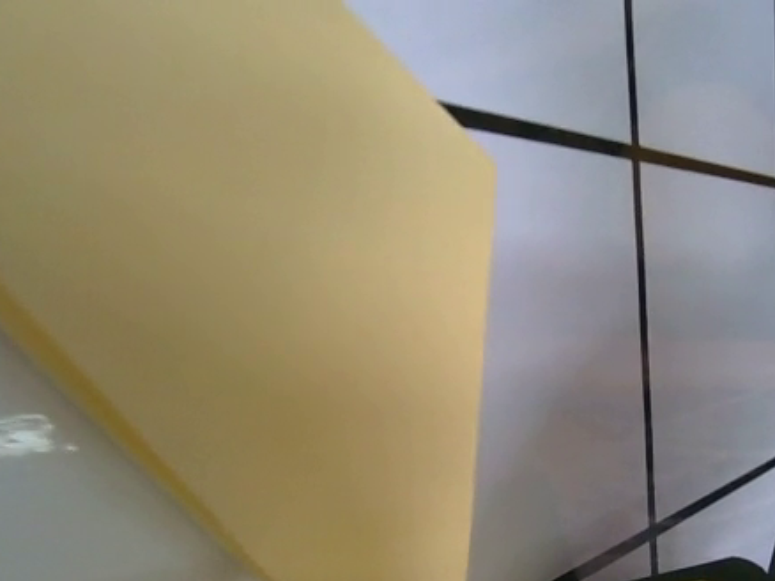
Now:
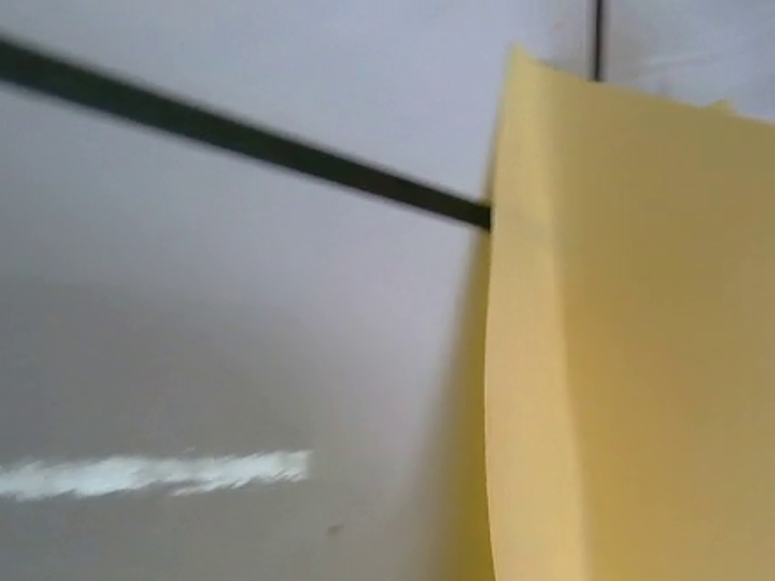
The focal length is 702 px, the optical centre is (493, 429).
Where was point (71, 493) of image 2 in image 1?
out of view
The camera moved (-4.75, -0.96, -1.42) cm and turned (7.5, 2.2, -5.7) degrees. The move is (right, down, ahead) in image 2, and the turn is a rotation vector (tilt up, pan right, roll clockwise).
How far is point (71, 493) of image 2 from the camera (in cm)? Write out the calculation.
Match in image 1: out of view, so can't triangulate
Estimated depth ≈ 6.2 cm
